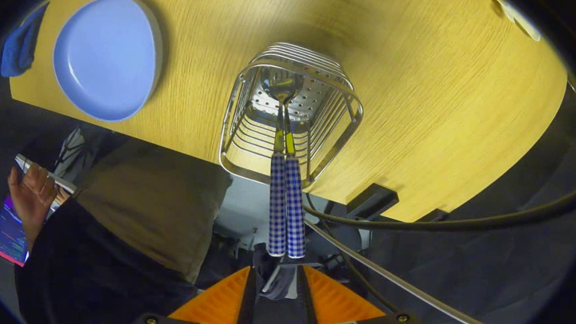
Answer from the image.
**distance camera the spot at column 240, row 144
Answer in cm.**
27.5 cm

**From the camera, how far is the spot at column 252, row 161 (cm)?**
29.5 cm

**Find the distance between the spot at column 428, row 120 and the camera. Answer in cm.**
21.8 cm

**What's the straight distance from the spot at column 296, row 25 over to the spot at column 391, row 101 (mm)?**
129 mm

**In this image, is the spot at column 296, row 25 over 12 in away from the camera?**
no

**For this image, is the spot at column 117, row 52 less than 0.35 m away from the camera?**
yes

